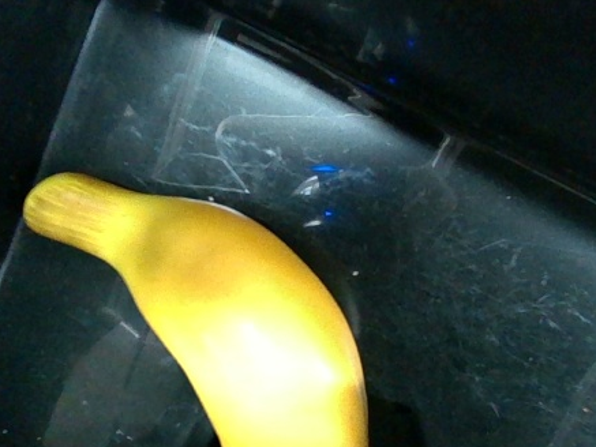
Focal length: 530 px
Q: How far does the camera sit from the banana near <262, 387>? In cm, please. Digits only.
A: 11.6
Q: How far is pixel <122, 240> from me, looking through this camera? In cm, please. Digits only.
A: 12.9
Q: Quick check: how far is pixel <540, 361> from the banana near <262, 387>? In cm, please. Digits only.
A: 8.4
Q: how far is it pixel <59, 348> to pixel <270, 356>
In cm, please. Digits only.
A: 7.7
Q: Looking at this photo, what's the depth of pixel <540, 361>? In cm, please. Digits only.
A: 14.7
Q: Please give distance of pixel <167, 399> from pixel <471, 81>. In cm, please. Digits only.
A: 12.3
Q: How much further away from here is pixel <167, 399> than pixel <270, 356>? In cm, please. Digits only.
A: 4.4
